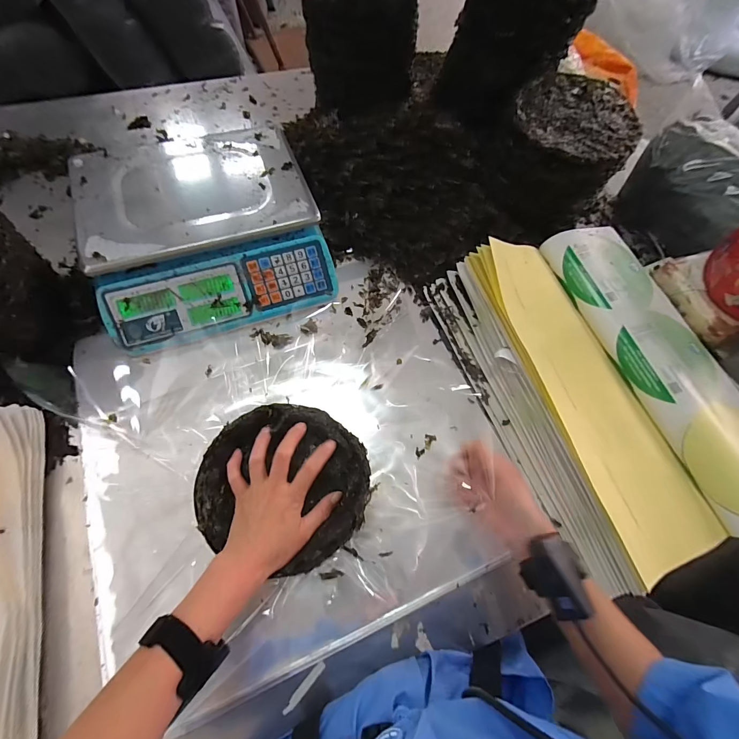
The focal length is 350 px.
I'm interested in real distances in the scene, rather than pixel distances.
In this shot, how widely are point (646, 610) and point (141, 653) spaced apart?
730 millimetres

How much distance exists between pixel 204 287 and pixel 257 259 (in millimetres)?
86

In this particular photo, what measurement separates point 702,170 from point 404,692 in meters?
0.890

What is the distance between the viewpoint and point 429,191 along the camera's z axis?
0.634m

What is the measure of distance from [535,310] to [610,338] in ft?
0.419

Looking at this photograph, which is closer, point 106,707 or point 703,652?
point 106,707

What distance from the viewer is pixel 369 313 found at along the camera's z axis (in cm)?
52.4

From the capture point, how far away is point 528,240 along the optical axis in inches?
24.85

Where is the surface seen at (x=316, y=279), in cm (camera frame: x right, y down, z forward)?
(-8.2, -14.0, 54.6)

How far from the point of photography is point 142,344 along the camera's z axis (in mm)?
499

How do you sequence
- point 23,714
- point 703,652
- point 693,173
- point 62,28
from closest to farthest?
point 23,714
point 703,652
point 693,173
point 62,28

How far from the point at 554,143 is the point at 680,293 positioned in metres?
0.313

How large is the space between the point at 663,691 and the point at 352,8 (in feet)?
3.191

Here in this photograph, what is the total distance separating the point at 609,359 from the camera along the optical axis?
0.538 m

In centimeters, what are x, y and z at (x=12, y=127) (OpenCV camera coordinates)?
(-71.9, -48.6, 70.9)

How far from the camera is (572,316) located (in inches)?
21.58

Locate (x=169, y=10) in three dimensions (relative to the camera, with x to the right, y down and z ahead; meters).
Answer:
(-0.584, -1.048, 1.029)

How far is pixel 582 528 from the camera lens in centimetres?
45.0

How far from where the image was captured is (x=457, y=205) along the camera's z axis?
620mm

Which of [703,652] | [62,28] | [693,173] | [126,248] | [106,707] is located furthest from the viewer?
[62,28]

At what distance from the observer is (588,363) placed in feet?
1.693

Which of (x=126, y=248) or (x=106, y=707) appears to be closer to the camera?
(x=106, y=707)
